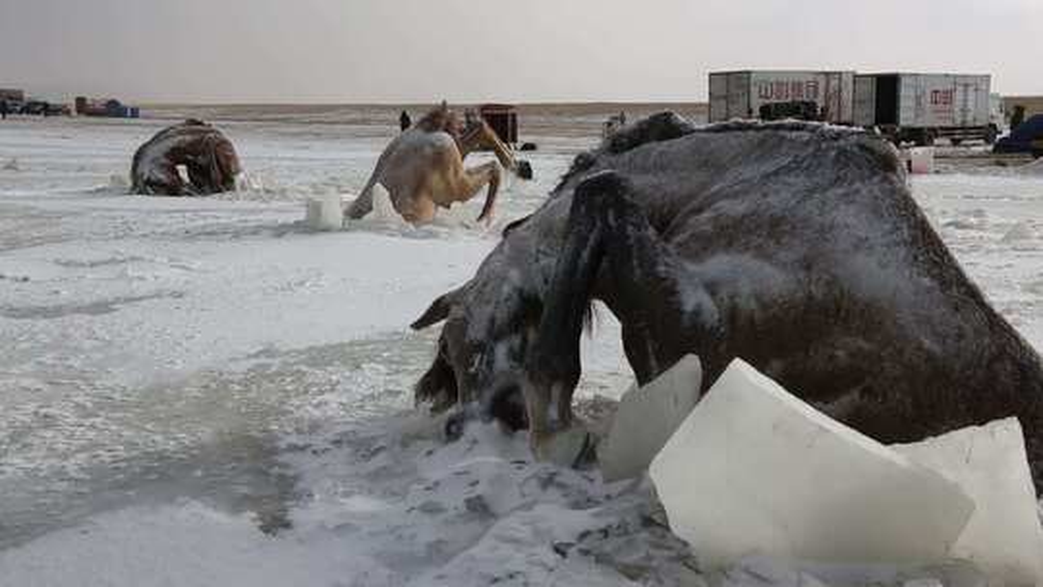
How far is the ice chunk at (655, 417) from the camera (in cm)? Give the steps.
Endpoints: (697, 356), (603, 478)
Physical size: about 37.6 cm
Apparent size = sqrt((697 - 603)^2 + (478 - 356)^2) = 154 px
Focal length: about 1130 px
Depth = focal length * physical size / apparent size = 1130 * 37.6 / 154 = 275.9 cm
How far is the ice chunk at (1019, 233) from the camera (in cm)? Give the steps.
Endpoints: (1002, 239), (1032, 235)
Physical size: about 24.2 cm
Apparent size = sqrt((1032 - 1002)^2 + (239 - 235)^2) = 30 px
Depth = focal length * physical size / apparent size = 1130 * 24.2 / 30 = 911.5 cm
